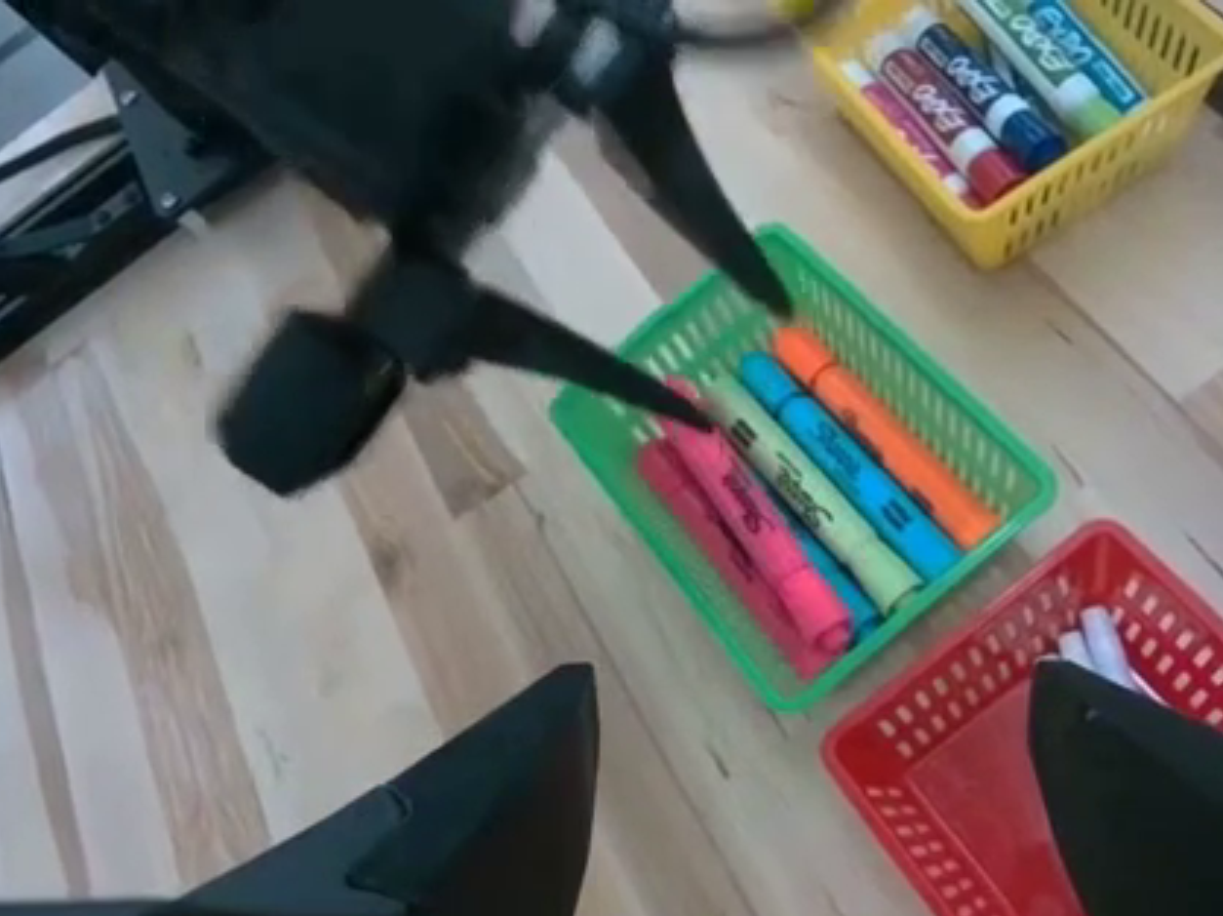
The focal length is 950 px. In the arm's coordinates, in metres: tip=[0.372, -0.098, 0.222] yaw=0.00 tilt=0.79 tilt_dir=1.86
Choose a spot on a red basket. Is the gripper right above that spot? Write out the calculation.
Red basket: pixel (978, 768)
Where the gripper would land: (954, 842)
Offset right in the image ≈ 0.010 m
Offset up in the image ≈ 0.024 m
Image right, in the arm's axes = (cos(yaw), sin(yaw)) = (cos(0.00), sin(0.00)) = (1.000, 0.000)
Image up, in the arm's axes = (-sin(yaw), cos(yaw)) = (0.000, 1.000)
Move = offset right × image right + offset up × image up = 0.010 × (1.000, 0.000) + 0.024 × (0.000, 1.000) = (0.010, 0.024) m
Goal = tip + move = (0.372, -0.098) + (0.010, 0.024) = (0.382, -0.074) m
Length of the move = √(0.010² + 0.024²) = 0.026 m
Lined up (within 0.02 m)? 0.026 ≥ 0.02, so no
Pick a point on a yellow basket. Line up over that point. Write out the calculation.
Yellow basket: pixel (1028, 103)
Where the gripper would land: (954, 842)
Offset right in the image ≈ 0.056 m
Offset up in the image ≈ 0.273 m
Image right, in the arm's axes = (cos(yaw), sin(yaw)) = (cos(0.00), sin(0.00)) = (1.000, 0.000)
Image up, in the arm's axes = (-sin(yaw), cos(yaw)) = (0.000, 1.000)
Move = offset right × image right + offset up × image up = 0.056 × (1.000, 0.000) + 0.273 × (0.000, 1.000) = (0.056, 0.273) m
Goal = tip + move = (0.372, -0.098) + (0.056, 0.273) = (0.428, 0.175) m
Length of the move = √(0.056² + 0.273²) = 0.279 m
Already lined up (within 0.02 m)? 0.279 ≥ 0.02, so no
